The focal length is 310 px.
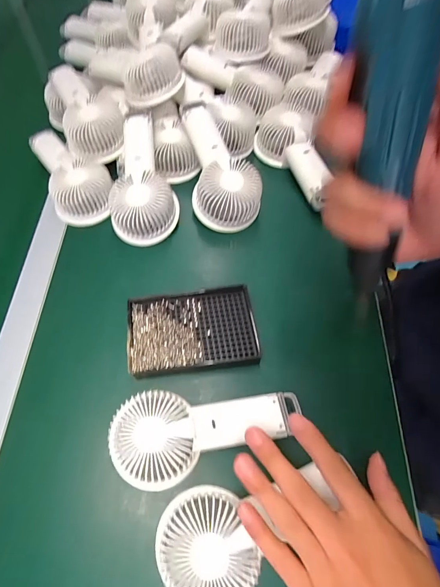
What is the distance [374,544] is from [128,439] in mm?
194

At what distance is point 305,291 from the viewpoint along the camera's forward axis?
42.6cm

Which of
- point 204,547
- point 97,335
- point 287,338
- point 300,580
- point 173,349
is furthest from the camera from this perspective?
point 97,335

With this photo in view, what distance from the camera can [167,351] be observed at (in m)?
0.323

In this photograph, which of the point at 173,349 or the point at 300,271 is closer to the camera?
the point at 173,349

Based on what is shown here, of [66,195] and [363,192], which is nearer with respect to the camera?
[363,192]

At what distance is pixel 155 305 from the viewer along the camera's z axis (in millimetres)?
350

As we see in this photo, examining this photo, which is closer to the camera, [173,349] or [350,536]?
[350,536]

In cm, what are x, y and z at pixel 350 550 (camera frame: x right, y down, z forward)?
(8.2, 16.5, 18.5)

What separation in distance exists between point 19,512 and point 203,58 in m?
0.834

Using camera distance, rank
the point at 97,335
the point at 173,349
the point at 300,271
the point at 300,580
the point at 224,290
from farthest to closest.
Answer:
the point at 97,335 → the point at 300,271 → the point at 224,290 → the point at 173,349 → the point at 300,580

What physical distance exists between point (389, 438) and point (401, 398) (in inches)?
3.62

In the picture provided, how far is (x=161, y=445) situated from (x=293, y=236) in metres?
0.333

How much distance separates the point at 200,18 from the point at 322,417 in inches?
24.74

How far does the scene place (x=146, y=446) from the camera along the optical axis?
0.826 ft

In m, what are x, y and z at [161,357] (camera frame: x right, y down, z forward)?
(-0.064, 0.071, 0.318)

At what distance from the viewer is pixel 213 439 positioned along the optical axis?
0.876ft

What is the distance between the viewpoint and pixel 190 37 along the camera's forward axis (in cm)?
55.2

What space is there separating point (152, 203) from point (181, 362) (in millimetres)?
199

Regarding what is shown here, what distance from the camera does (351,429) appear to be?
1.112ft

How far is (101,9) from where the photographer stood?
0.631 m

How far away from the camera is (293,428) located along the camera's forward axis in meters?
0.228

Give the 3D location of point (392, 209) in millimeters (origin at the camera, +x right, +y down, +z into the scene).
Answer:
(102, -47, 204)
